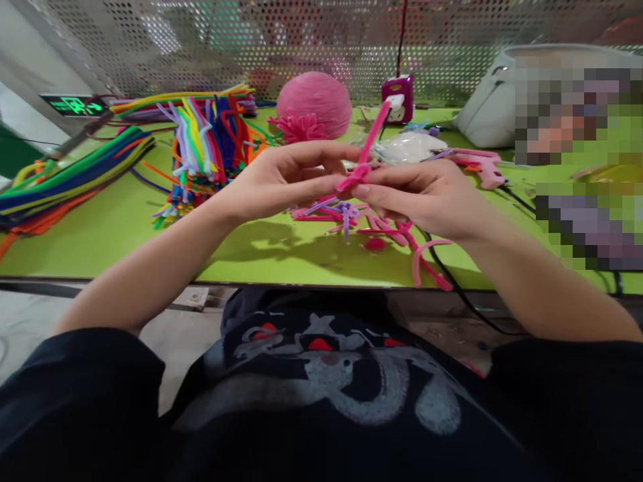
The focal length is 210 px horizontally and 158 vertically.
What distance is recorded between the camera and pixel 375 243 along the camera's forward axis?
11.27 inches

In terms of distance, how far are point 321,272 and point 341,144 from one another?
17.7 cm

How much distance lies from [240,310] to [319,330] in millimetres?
188

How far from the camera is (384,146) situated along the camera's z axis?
1.348 feet

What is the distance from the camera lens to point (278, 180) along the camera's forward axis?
0.177 metres

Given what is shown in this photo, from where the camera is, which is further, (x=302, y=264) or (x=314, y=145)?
(x=302, y=264)

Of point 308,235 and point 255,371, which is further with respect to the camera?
point 308,235

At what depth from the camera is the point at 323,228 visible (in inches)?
11.82

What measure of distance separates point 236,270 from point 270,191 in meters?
0.150

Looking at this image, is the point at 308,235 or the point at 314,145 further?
the point at 308,235

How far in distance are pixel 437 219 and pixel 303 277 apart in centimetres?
16.2

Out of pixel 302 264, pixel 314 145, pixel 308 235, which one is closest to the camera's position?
pixel 314 145

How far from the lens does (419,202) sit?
16.3cm

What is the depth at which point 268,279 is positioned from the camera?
0.249m

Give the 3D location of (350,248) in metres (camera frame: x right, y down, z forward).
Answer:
(0.038, 0.014, 0.279)

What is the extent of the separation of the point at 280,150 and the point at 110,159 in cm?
37.9

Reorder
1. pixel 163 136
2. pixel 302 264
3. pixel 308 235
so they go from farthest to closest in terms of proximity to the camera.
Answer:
pixel 163 136
pixel 308 235
pixel 302 264

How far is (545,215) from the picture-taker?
32.5 cm

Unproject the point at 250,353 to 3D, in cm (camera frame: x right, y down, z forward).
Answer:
(-7.2, 15.3, 20.9)

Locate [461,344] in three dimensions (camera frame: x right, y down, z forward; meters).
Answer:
(0.633, 0.627, 0.988)

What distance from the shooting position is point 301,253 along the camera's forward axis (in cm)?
27.2

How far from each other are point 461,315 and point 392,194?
4.057 ft

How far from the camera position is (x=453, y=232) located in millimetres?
167
